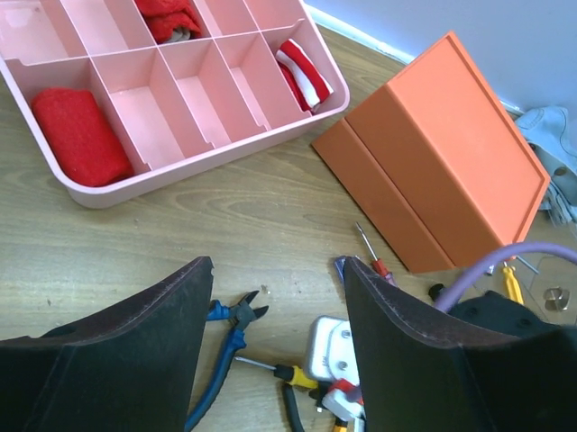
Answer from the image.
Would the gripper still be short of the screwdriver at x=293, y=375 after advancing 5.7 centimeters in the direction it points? No.
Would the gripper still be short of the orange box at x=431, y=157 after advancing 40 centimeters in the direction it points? No.
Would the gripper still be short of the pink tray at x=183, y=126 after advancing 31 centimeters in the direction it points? No.
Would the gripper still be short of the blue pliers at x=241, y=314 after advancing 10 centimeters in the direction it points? No.
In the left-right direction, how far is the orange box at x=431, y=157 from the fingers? 14.9 centimeters right.
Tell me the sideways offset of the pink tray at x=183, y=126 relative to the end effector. 10.0 centimeters left.
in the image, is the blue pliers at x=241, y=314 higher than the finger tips No.
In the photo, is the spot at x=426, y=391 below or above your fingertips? Below.
